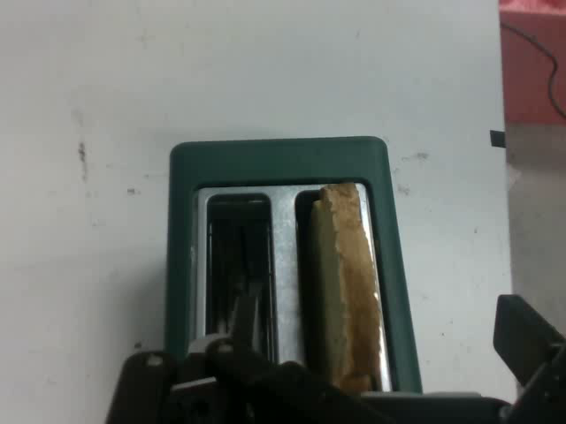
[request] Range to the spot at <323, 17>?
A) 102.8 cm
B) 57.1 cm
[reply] B
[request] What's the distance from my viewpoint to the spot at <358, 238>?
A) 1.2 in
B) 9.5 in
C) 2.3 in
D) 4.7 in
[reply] B
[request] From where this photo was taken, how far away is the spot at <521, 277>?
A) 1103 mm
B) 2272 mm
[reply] A
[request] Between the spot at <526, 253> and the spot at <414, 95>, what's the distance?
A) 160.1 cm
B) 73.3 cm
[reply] B
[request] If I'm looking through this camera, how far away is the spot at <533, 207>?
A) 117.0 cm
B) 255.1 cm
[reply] A
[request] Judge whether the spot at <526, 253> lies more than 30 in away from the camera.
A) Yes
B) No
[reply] A
